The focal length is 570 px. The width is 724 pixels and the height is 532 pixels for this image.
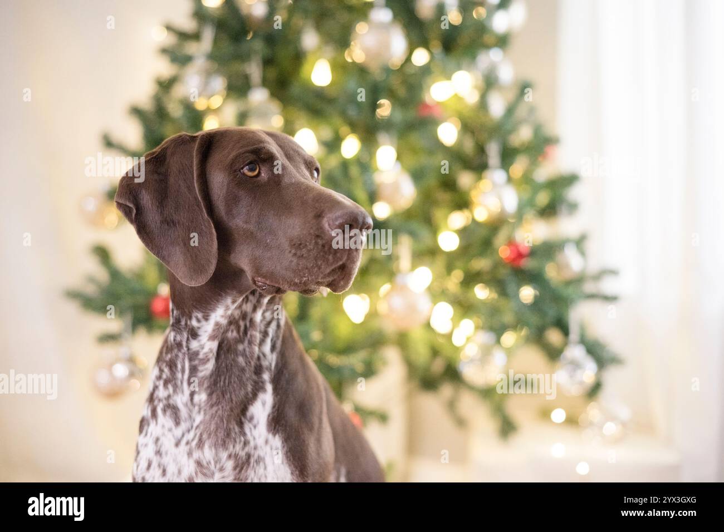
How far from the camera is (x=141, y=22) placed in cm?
332

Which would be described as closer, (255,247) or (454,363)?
(255,247)

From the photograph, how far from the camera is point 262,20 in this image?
100 inches

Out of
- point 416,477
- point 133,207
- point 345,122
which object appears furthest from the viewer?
point 416,477

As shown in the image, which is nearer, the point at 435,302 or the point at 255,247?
the point at 255,247

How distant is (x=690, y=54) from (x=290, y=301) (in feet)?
7.73

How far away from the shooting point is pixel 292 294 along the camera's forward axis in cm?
264

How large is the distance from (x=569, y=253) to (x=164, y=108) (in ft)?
6.65

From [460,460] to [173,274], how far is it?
130 inches

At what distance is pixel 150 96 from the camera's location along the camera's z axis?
2574 millimetres

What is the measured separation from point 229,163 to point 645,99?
2.96 meters

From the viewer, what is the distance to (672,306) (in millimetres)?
3283

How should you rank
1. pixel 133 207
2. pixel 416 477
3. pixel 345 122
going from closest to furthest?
pixel 133 207 → pixel 345 122 → pixel 416 477

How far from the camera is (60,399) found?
122 inches

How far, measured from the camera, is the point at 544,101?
4.08 metres

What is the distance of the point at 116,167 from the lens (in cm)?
279

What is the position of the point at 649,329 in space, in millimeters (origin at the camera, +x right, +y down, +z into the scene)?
(1705, 375, 3377)

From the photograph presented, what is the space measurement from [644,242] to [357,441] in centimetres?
256

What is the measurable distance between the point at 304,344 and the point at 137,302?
77cm

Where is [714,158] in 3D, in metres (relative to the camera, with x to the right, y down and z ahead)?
(1.73, -0.53, 2.79)

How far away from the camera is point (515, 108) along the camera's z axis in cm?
279

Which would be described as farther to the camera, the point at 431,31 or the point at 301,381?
the point at 431,31

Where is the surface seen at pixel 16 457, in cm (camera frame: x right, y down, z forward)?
(-175, 97, 289)
